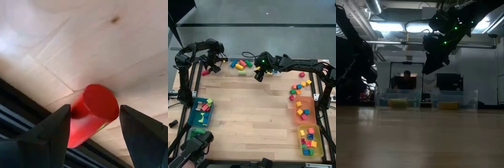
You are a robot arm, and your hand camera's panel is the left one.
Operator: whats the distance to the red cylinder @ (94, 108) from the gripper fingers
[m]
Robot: 0.010
